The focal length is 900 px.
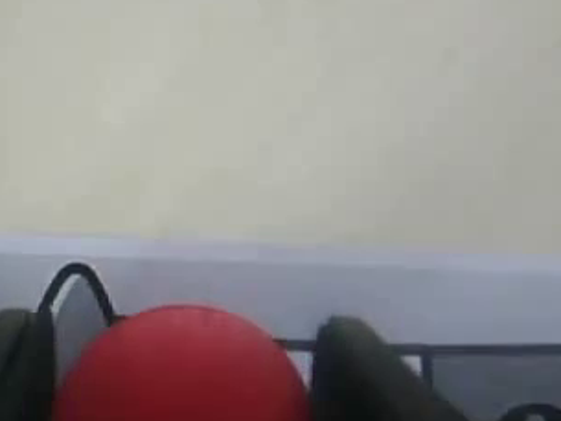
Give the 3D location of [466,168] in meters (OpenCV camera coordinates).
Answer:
(0.040, -0.009, 0.201)

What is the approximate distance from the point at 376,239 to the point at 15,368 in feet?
0.364

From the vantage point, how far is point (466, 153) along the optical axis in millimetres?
202

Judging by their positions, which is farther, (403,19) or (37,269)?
(403,19)

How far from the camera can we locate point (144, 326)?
11.5 centimetres

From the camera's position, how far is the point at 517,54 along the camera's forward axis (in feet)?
0.681

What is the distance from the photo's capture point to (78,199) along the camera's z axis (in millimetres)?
186

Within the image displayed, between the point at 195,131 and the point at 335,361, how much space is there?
9.7cm

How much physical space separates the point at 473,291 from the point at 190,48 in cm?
8.0

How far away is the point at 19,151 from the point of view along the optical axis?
18.5 cm

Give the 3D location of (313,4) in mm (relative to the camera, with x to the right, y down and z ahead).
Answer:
(7, -46, 202)

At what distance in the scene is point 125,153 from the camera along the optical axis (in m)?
0.189

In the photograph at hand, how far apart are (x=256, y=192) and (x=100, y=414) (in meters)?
0.089

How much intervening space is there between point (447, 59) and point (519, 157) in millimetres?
26

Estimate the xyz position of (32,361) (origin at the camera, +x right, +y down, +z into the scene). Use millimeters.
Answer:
(-28, 17, 100)

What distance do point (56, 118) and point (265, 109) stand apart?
45 mm

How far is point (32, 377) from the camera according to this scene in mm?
100

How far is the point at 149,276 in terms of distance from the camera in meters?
0.186

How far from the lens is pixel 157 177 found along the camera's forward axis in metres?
0.189
